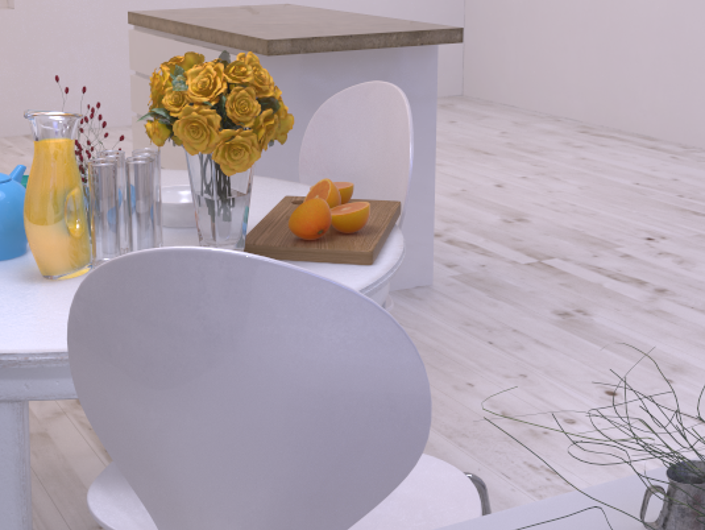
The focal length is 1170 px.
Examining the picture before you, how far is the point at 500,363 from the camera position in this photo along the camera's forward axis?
3.20m

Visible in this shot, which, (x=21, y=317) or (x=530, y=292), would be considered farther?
(x=530, y=292)

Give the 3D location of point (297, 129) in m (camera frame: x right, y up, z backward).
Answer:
(-0.16, 0.40, -3.45)

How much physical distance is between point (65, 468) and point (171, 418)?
4.48ft

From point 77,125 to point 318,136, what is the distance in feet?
2.83

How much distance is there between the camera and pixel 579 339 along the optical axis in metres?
3.39

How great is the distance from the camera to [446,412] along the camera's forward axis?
2892mm

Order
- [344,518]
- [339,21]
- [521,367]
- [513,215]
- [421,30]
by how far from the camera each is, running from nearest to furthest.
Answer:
[344,518], [521,367], [421,30], [339,21], [513,215]

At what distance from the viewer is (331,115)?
251cm

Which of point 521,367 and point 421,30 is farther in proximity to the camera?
point 421,30

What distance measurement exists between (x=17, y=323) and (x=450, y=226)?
308 cm

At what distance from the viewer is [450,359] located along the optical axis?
127 inches

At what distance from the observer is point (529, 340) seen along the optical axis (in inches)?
133

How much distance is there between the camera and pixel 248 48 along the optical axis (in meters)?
3.30

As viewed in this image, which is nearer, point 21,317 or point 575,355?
point 21,317

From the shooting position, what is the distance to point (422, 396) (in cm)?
127

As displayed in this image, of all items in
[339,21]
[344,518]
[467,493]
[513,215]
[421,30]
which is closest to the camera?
[344,518]

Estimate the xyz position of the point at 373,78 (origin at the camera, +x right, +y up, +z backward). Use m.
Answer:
(0.06, 0.57, -3.54)

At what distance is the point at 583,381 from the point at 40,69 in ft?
13.7

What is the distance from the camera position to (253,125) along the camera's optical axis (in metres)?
1.80

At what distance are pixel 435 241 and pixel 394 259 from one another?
2.43 m

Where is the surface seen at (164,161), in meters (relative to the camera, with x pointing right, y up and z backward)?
(-0.66, 0.36, -4.03)

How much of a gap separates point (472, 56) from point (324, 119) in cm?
524
